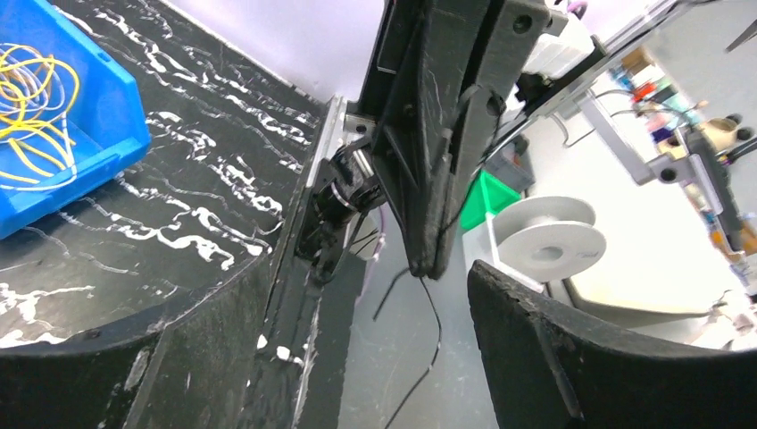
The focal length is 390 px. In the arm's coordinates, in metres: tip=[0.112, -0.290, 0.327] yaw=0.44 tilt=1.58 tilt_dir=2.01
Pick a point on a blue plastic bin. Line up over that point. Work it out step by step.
Blue plastic bin: pixel (109, 133)
Where the gripper would land: (151, 418)
Error right in the picture ≈ -0.139 m
Error up in the picture ≈ 0.251 m
Picture right, in the arm's axes = (cos(yaw), sin(yaw)) = (cos(0.44), sin(0.44)) = (0.905, 0.426)
Picture up, in the arm's axes = (-sin(yaw), cos(yaw)) = (-0.426, 0.905)
Move = error right × picture right + error up × picture up = -0.139 × (0.905, 0.426) + 0.251 × (-0.426, 0.905) = (-0.233, 0.168) m
Goal = tip + move = (0.112, -0.290) + (-0.233, 0.168) = (-0.121, -0.122) m
Distance to move = √((-0.233)² + 0.168²) = 0.287 m
Already lined up (within 0.02 m)? 0.287 ≥ 0.02, so no
